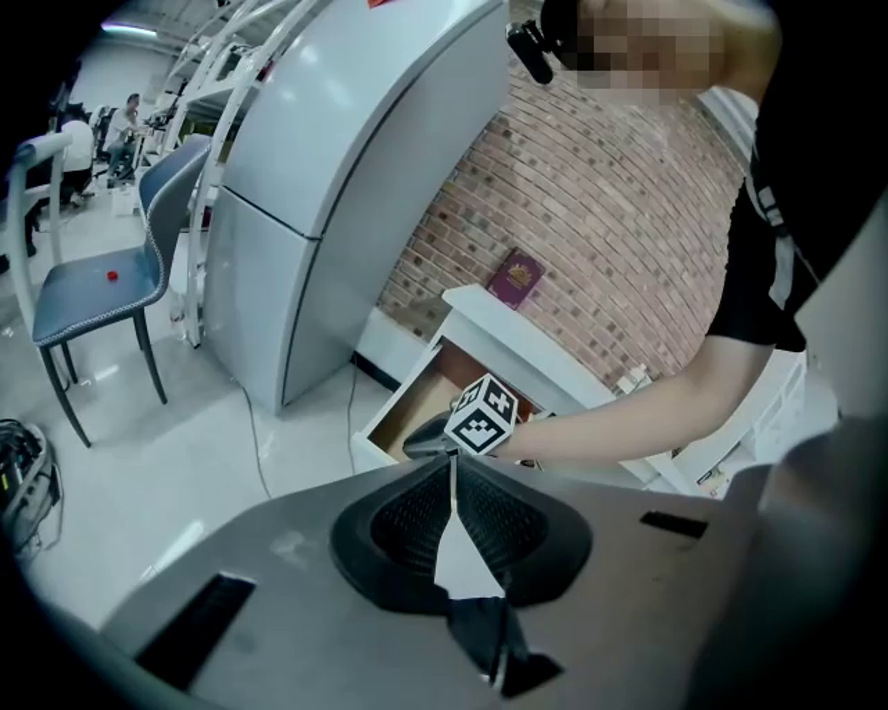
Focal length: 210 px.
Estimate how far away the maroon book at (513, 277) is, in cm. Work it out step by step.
Physical size ≈ 15.5 cm
Edge pixels: (500, 268), (531, 290)
Size in the image = √((531 - 500)² + (290 - 268)²) = 38 px
Distance = focal length × physical size / size in the image = 210 × 15.5 / 38 = 85.7 cm
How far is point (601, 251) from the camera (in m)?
0.730
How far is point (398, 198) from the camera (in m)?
0.555
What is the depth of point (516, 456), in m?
0.275
